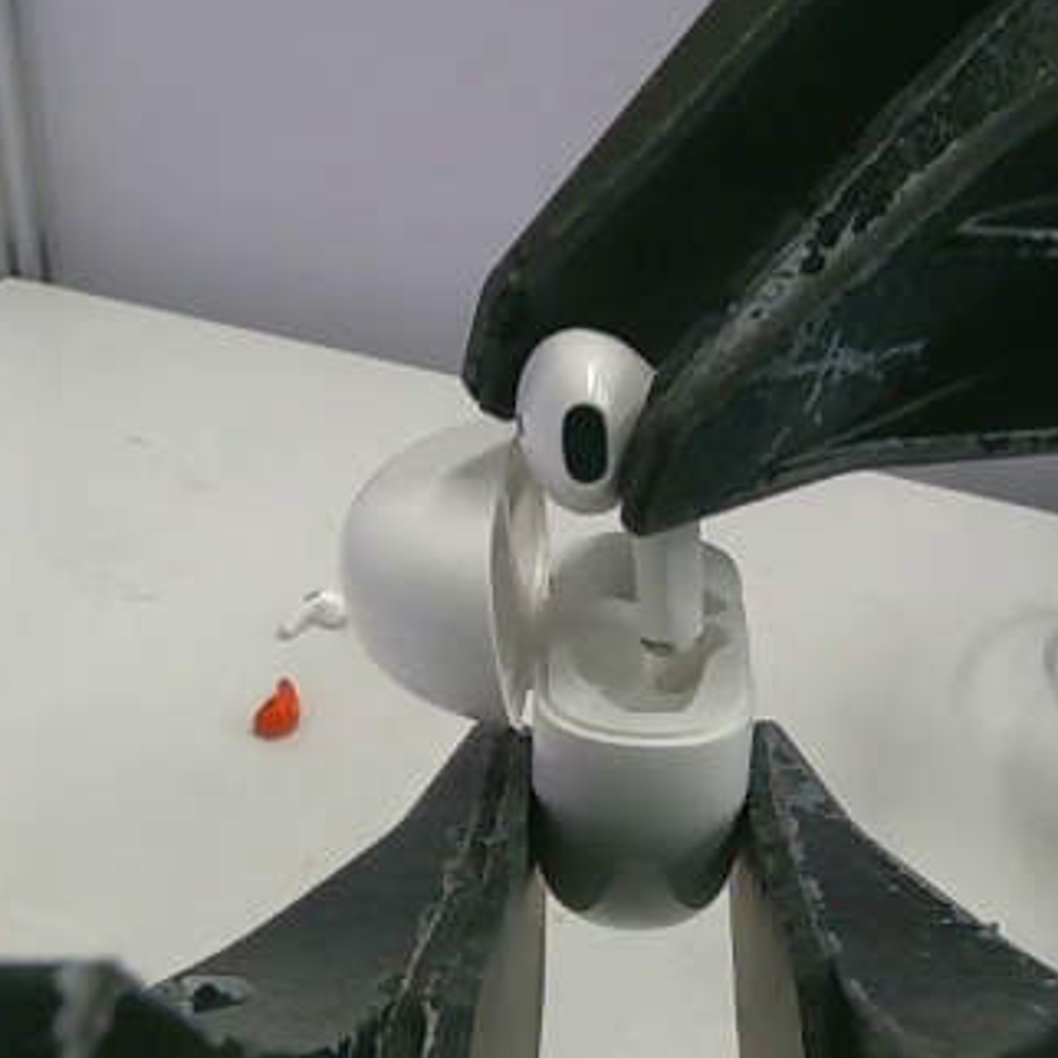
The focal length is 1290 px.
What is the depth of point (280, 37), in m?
0.77
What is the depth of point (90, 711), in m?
0.49
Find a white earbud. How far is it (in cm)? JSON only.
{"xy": [586, 379], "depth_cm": 10.6}
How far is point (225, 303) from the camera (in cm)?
86.5
